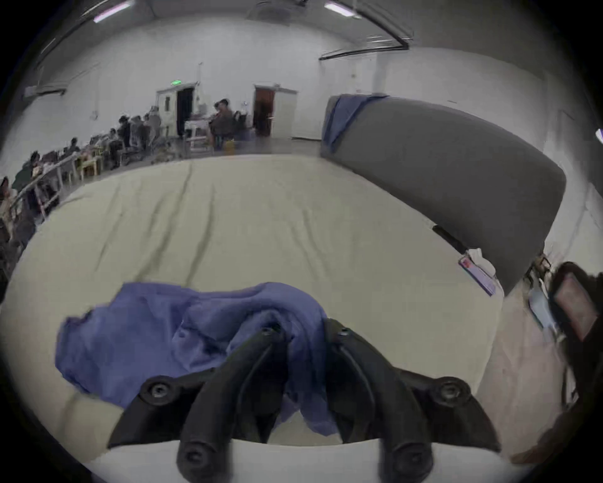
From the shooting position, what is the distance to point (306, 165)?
0.886 metres

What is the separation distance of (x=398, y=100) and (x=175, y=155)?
12.456 ft

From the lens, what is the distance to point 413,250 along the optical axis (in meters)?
0.412

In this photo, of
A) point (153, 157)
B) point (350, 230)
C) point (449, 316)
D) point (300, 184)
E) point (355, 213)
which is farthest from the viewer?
point (153, 157)

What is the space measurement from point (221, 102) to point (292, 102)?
393.0 cm

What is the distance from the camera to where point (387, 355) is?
0.664 ft

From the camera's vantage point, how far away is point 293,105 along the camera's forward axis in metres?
5.709

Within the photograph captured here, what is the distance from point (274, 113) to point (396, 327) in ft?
24.647

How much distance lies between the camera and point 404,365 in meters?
0.189

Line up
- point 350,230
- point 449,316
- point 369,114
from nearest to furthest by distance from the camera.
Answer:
point 449,316, point 350,230, point 369,114

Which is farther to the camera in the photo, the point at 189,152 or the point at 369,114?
the point at 189,152

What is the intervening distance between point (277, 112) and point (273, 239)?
7.325 meters

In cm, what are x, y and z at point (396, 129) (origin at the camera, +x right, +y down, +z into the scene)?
(44.5, -53.1, 65.8)

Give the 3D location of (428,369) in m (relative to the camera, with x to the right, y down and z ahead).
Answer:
(0.191, 0.192, 0.179)

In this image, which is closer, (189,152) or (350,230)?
(350,230)

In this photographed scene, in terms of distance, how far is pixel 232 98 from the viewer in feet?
15.123

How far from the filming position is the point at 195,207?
16.62 inches

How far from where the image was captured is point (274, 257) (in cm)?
32.7

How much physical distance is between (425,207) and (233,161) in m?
0.927

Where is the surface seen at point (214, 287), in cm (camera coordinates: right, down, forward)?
(-13.6, 7.1, 25.3)

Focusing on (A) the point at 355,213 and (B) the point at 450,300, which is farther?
(A) the point at 355,213

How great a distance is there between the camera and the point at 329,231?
42.4 cm

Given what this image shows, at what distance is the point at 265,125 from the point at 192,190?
22.768ft
